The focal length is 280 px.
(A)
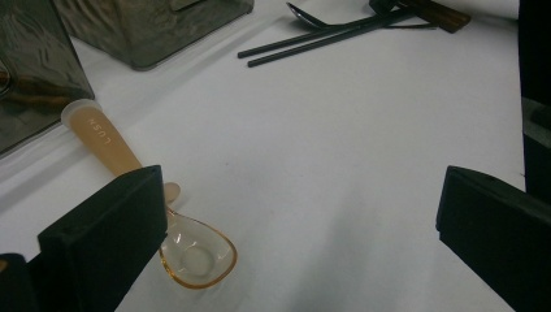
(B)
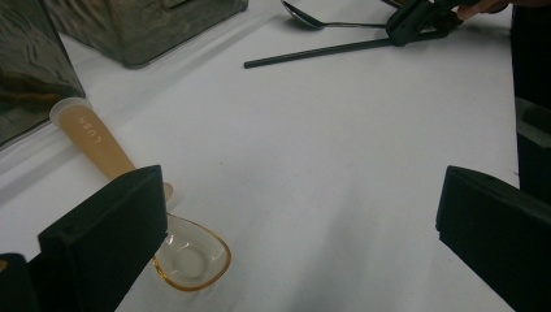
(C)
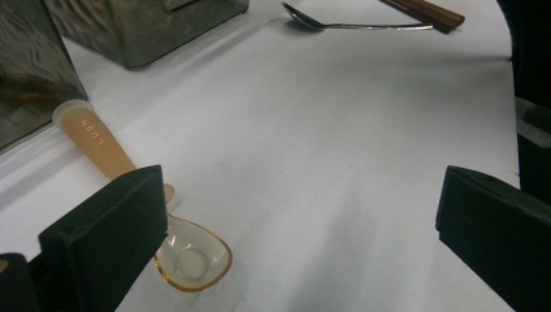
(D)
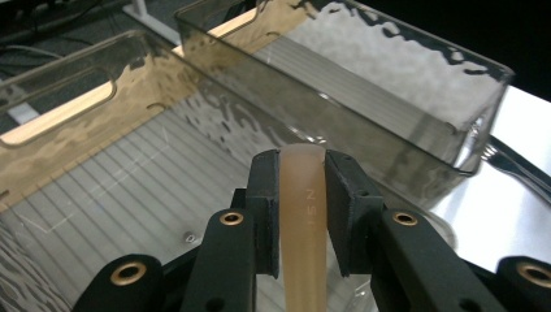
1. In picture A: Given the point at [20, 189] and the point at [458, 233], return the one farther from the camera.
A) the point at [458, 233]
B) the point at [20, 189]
B)
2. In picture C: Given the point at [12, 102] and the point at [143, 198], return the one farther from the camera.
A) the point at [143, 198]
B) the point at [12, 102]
B)
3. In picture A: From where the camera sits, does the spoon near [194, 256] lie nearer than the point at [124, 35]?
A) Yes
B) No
A)
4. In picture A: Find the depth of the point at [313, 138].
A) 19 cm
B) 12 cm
A)
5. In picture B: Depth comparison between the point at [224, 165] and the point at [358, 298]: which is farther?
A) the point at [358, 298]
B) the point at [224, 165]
B)
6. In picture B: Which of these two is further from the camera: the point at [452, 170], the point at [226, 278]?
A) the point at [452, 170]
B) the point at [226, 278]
B)
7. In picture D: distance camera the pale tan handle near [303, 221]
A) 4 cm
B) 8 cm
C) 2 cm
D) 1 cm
B)
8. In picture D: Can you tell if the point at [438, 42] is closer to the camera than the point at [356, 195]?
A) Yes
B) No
B)
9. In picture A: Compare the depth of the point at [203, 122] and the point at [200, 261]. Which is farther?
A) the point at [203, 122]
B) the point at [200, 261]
A)
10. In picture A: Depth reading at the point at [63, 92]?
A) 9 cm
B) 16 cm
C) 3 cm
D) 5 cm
B)
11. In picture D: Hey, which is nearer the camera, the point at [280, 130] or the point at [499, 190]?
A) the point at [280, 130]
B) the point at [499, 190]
A)
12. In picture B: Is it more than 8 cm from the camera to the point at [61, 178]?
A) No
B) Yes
B)
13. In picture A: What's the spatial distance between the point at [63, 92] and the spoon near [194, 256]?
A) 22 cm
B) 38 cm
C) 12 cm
C)
